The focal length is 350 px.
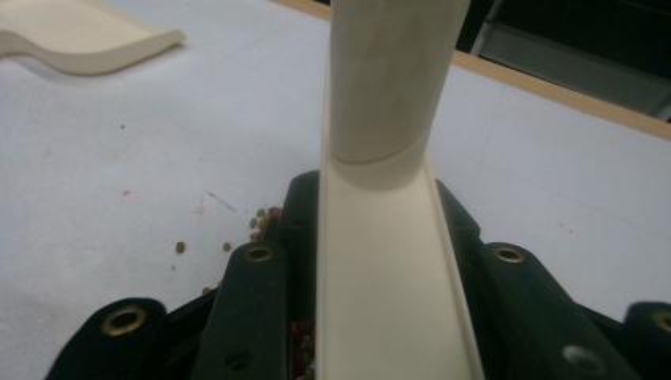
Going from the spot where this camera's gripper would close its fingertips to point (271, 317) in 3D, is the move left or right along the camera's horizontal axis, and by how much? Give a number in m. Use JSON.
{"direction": "left", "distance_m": 0.019}

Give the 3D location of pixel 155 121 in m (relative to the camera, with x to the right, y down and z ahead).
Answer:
(-0.126, -0.048, 0.241)

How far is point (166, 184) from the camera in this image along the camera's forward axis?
0.203 m

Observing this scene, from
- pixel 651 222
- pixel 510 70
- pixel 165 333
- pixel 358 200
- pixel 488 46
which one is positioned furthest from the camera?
pixel 488 46

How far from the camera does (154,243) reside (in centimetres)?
17.5

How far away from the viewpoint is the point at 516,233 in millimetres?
218

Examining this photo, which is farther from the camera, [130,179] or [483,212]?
[483,212]

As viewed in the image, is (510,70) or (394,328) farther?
(510,70)

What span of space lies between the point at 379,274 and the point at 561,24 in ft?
5.392

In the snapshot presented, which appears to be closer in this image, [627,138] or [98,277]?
[98,277]

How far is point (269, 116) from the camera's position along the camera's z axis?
0.263 meters

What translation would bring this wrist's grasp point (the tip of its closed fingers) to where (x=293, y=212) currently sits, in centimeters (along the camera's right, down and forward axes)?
(-1.9, -0.1, -2.4)

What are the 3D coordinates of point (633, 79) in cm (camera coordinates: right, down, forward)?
(116.3, -42.7, 132.9)

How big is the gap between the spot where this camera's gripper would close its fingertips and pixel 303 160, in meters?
0.128

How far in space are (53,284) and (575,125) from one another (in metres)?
0.406

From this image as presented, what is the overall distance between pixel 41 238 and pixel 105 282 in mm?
44

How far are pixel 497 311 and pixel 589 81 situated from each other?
5.690 feet

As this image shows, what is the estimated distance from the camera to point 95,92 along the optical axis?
253mm

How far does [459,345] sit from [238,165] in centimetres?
18.7

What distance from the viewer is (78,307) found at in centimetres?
14.8

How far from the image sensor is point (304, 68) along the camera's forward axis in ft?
1.056

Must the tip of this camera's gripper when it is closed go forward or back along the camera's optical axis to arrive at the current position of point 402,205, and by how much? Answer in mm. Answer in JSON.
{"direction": "back", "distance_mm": 27}

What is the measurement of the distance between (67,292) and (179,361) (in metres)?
0.129

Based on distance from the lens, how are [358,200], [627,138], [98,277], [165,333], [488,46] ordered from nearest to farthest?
[165,333], [358,200], [98,277], [627,138], [488,46]

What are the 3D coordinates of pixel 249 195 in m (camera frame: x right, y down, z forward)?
(-0.051, 0.004, 0.206)

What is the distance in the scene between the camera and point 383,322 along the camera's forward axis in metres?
0.066

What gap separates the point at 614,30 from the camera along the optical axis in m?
1.256
